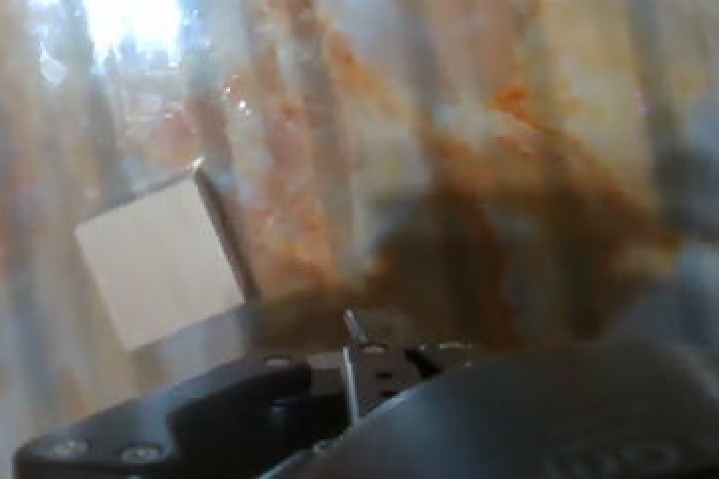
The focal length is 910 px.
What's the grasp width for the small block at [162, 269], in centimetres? about 4.8 centimetres
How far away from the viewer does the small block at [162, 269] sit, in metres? about 0.333 metres
